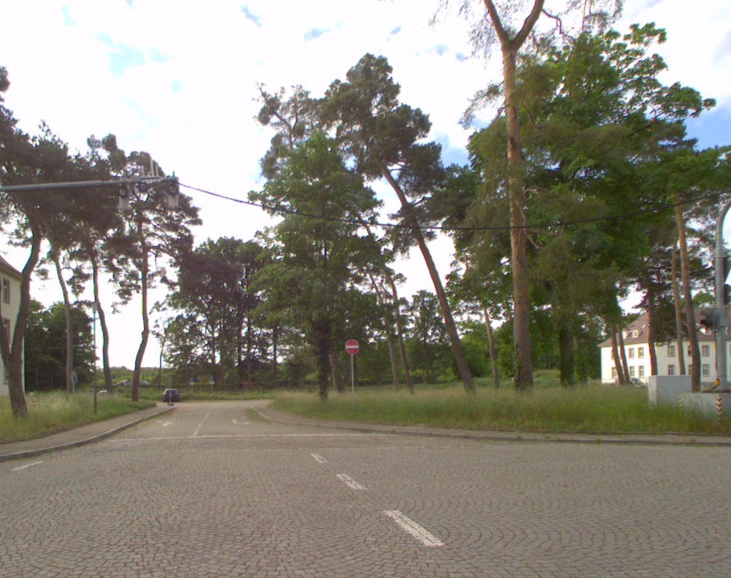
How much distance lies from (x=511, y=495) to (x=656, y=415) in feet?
38.1

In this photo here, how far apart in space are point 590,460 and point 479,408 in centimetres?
810

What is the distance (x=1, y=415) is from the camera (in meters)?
17.8

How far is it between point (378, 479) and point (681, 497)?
12.9ft

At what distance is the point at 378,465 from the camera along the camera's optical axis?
34.2 feet

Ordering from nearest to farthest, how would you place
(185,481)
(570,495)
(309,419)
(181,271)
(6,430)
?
1. (570,495)
2. (185,481)
3. (6,430)
4. (309,419)
5. (181,271)

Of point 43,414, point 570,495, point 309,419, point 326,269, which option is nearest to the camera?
point 570,495

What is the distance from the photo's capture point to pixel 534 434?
16.7 metres

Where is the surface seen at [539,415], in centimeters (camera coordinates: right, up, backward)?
(529, -395, -1841)

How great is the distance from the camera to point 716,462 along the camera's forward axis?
11.1 metres

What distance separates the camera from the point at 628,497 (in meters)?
7.61

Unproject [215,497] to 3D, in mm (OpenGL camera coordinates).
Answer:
(-2006, -2727, -6943)

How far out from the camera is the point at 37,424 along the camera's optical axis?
56.3 feet

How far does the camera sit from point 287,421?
77.5ft

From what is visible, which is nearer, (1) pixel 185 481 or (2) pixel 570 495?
(2) pixel 570 495

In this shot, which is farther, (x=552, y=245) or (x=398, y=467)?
(x=552, y=245)

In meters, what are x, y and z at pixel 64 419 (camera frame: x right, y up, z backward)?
(-11.78, -4.88, -19.66)

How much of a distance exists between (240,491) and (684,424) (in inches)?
548

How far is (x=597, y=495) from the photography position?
7.74 m

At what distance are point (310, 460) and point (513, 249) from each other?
14905 millimetres

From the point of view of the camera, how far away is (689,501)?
24.5ft

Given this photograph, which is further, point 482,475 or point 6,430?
point 6,430

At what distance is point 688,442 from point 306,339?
18.8 meters
